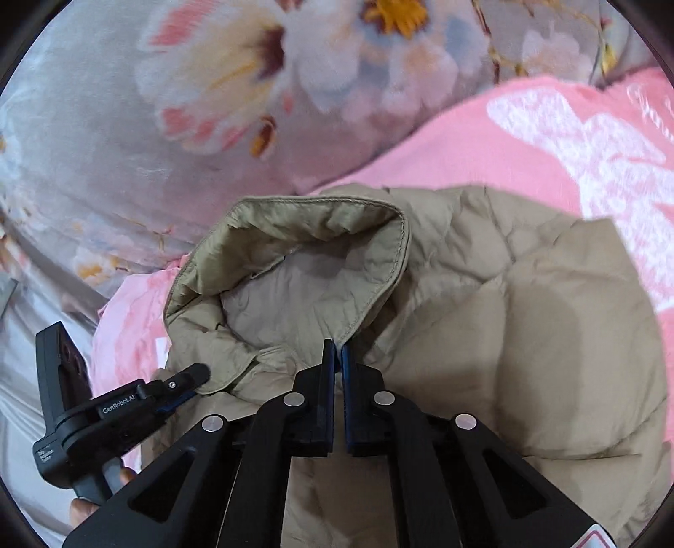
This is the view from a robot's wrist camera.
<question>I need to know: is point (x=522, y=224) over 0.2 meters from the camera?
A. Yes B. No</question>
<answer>B.</answer>
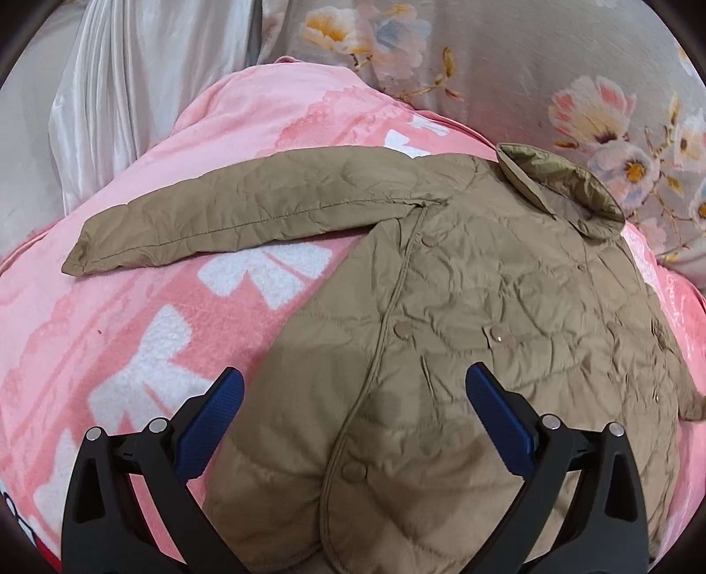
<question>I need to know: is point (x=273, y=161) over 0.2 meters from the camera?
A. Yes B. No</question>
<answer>A.</answer>
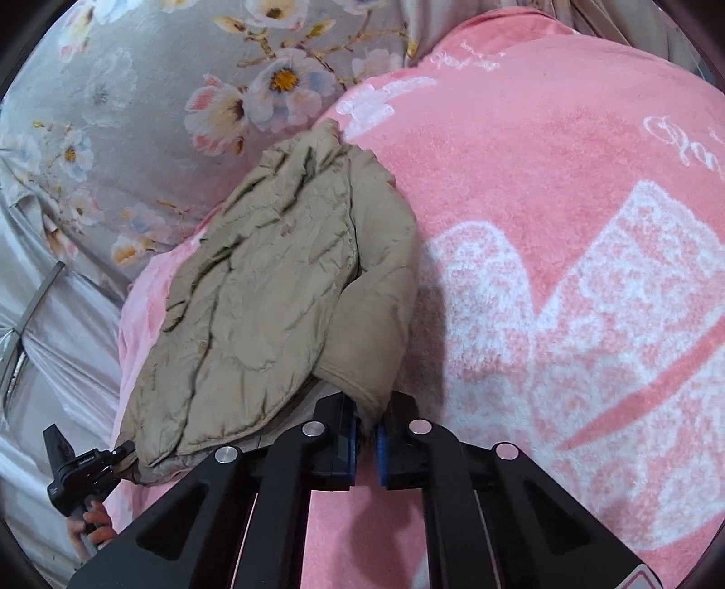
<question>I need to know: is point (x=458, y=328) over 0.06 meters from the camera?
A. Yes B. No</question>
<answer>A.</answer>
